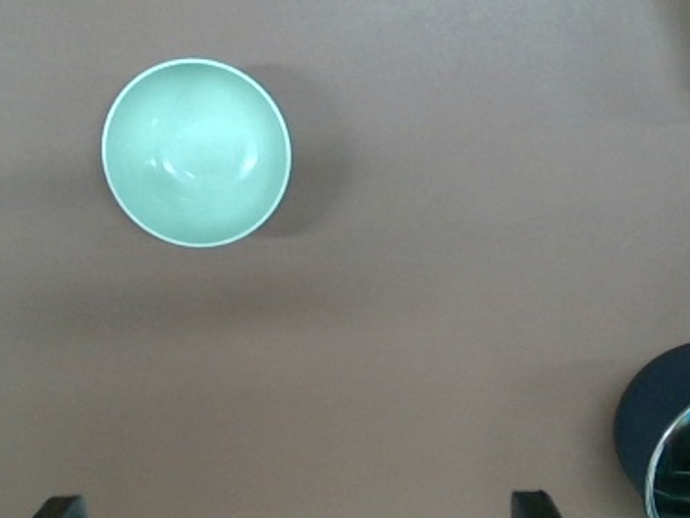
what is distance between point column 15, row 125 and the green bowl at column 199, row 151
about 15.1 cm
camera to the green bowl at column 199, row 151 distance pls
about 54.5 cm
camera to point column 472, row 47 distance pls
about 53.7 cm
